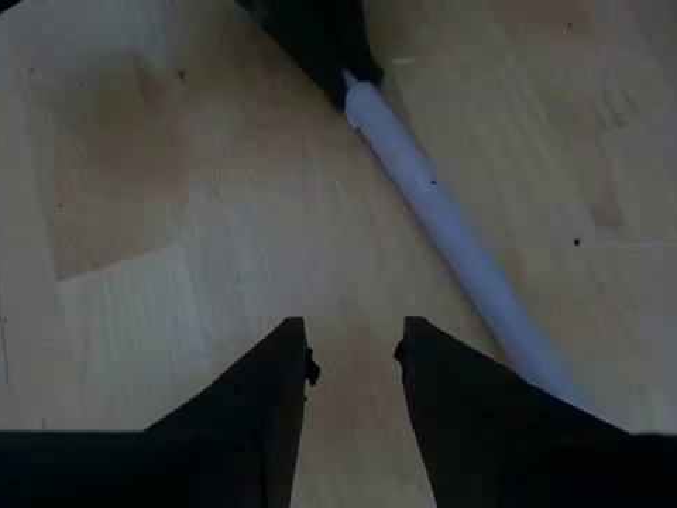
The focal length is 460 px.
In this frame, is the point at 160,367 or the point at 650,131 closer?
the point at 160,367

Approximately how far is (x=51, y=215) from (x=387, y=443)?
12.9 centimetres

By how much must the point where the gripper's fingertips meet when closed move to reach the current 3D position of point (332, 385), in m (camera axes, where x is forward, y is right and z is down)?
(0.027, -0.004, 0.020)

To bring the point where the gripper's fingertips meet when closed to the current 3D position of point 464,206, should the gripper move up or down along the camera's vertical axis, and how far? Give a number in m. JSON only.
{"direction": "up", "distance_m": 0.034}

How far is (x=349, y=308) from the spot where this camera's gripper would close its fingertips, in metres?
0.032

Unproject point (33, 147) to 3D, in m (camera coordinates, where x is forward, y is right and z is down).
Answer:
(0.150, -0.105, -0.037)

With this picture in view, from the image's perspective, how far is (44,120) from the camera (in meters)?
0.152

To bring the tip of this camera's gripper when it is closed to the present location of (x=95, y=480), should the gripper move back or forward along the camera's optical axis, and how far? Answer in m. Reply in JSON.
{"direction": "back", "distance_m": 0.074}

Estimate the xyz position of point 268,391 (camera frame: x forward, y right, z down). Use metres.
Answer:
(0.070, -0.011, 0.021)

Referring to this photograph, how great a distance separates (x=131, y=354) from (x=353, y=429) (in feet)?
0.231

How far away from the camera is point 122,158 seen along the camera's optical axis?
0.492 feet

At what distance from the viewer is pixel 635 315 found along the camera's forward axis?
0.473 feet

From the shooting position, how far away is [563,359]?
0.140 m

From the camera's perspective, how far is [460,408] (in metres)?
0.075

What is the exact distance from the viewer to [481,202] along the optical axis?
0.492 ft

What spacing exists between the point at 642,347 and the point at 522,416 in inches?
4.00

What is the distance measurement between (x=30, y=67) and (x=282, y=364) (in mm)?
154

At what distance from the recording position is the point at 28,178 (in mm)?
148

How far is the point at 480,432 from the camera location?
0.069 meters

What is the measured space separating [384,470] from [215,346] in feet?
0.200

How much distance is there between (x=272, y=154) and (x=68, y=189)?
0.070m

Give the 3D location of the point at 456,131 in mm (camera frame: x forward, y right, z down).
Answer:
(155, 38, -40)

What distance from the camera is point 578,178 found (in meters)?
0.153
